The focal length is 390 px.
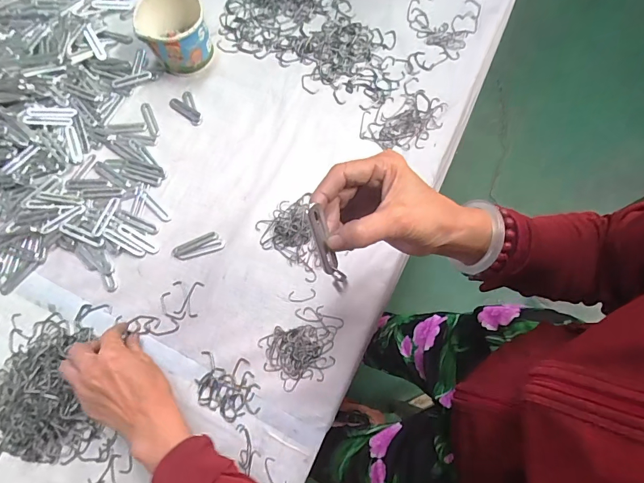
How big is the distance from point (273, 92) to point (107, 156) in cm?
24.8

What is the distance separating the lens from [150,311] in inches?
18.55

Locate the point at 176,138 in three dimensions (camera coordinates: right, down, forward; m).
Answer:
(-0.205, -0.145, 0.553)

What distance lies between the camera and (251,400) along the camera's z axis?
43.3cm

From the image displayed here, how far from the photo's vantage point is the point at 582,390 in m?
0.25

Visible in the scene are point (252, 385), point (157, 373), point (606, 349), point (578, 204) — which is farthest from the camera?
point (578, 204)

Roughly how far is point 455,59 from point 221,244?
0.45m

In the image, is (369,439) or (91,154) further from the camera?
(369,439)

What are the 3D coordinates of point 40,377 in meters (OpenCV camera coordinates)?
(-0.302, 0.146, 0.417)

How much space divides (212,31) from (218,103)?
136mm

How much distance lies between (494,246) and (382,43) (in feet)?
1.37

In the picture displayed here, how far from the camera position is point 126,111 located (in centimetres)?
56.6

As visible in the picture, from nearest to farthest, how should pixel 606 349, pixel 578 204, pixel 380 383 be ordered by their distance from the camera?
pixel 606 349 → pixel 380 383 → pixel 578 204

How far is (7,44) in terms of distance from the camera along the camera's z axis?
1.850ft

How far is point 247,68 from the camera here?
583 mm

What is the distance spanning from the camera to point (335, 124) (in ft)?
1.82

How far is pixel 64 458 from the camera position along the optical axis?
42.2 centimetres

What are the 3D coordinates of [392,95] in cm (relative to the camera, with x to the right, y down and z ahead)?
(10.2, -21.1, 56.6)

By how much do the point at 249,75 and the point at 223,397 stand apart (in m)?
0.44

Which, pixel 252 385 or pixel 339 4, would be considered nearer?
pixel 252 385

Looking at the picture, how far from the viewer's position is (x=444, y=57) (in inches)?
23.26

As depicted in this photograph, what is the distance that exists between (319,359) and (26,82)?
1.785ft

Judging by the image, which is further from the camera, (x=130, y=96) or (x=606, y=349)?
(x=130, y=96)
